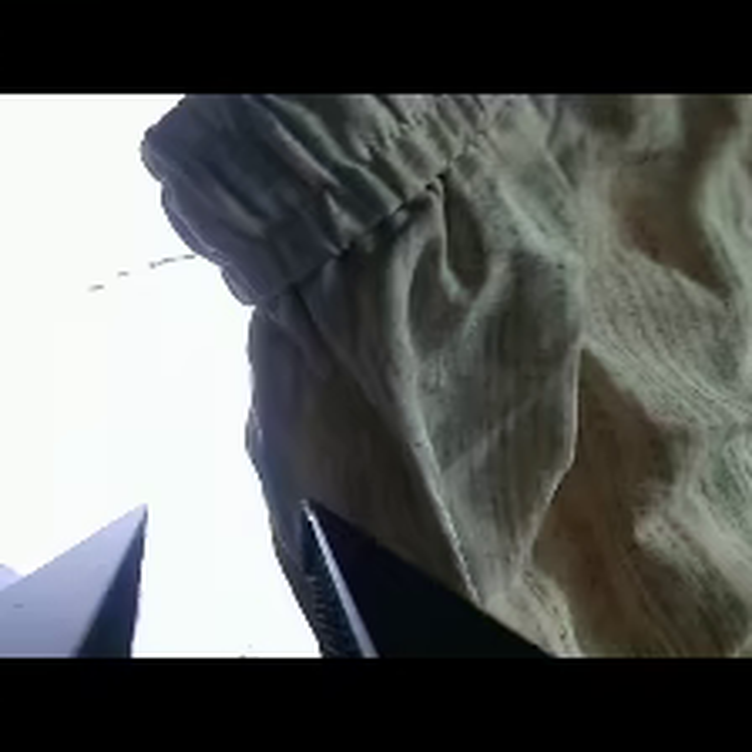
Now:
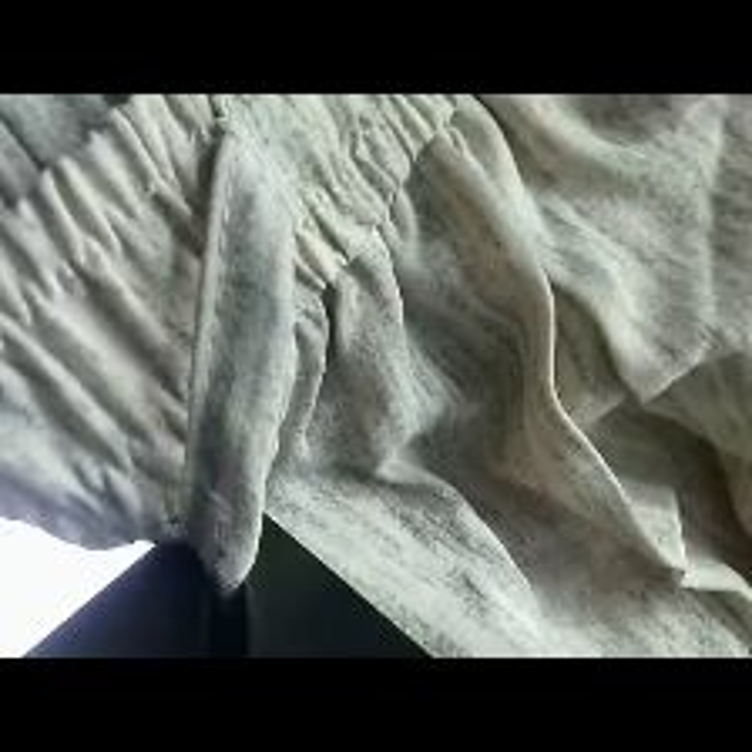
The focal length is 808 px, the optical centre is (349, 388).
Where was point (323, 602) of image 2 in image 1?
on the gripper
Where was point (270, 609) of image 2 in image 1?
on the gripper
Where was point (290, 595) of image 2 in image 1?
on the gripper
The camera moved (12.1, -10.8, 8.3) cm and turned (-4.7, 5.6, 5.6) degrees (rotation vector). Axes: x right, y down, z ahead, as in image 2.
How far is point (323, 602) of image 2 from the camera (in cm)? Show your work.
In image 1: it moves with the camera, so can't triangulate
Depth by eye: about 11.2 cm
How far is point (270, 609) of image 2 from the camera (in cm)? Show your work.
In image 1: it moves with the camera, so can't triangulate
Depth by eye: about 11.1 cm
